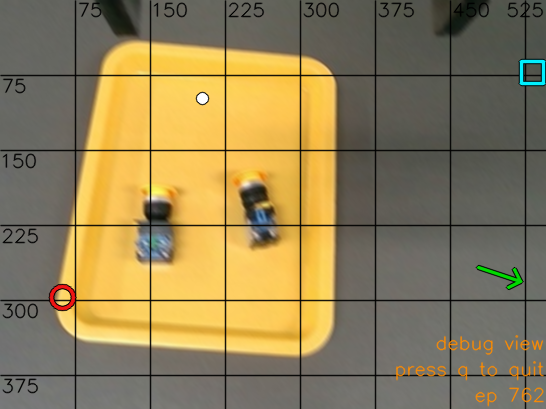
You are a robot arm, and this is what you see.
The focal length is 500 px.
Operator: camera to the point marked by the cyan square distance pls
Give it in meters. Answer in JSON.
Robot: {"value_m": 0.641}
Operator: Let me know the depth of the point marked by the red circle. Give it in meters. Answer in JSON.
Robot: {"value_m": 0.469}
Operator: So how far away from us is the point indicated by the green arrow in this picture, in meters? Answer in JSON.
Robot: {"value_m": 0.552}
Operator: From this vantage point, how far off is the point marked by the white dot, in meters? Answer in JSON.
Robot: {"value_m": 0.582}
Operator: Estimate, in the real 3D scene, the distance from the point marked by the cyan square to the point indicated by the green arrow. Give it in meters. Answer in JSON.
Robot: {"value_m": 0.277}
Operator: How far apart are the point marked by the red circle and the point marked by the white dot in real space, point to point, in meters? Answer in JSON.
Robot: {"value_m": 0.269}
